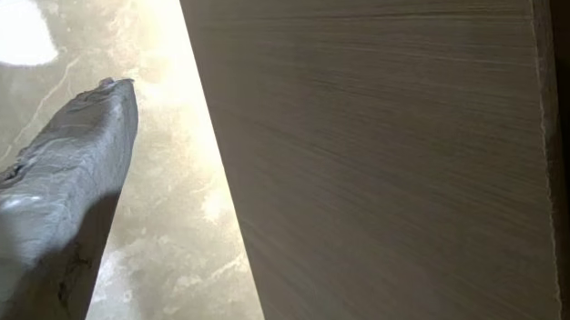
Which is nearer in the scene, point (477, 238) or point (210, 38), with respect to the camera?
point (477, 238)

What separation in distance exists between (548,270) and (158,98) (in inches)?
16.13

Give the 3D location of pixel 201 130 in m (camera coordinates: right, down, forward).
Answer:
(-0.074, -0.027, 0.526)

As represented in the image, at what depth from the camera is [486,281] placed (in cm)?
15.2

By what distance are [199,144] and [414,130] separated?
39.0 cm

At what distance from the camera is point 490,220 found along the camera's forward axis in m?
0.143

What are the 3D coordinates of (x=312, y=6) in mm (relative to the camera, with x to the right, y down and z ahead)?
(8, -46, 173)

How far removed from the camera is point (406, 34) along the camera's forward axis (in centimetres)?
14.4

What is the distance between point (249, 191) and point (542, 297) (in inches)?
5.93

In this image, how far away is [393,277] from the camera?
19.0cm

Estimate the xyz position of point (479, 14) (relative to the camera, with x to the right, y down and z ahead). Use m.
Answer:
(0.043, -0.032, 0.125)

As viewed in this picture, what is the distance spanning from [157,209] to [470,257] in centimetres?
40.3

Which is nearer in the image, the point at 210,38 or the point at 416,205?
the point at 416,205

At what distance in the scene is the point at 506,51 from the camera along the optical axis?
4.86 inches

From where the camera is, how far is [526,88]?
0.123 m

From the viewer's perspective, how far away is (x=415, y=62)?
14.6 cm

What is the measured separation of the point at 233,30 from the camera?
22.2 cm

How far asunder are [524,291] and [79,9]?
1.327ft

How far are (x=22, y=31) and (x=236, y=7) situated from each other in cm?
28.7

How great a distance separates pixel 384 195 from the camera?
17.7 cm

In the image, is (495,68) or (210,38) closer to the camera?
(495,68)
